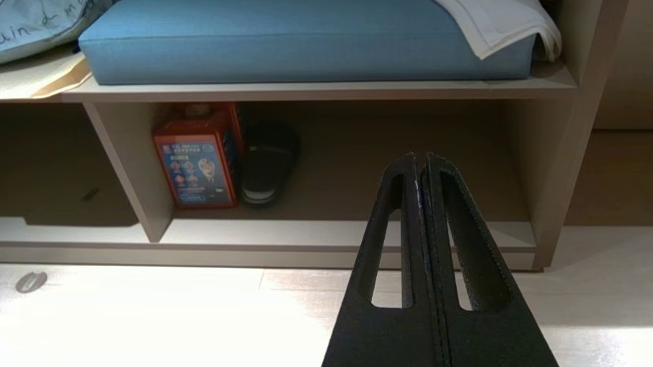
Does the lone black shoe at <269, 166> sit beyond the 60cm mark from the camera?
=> yes
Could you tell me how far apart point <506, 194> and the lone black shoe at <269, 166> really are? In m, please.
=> 0.533m
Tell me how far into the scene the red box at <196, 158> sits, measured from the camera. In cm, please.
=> 100.9cm
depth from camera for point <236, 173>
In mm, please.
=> 1061mm
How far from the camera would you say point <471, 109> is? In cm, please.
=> 124.4cm
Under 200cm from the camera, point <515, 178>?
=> yes
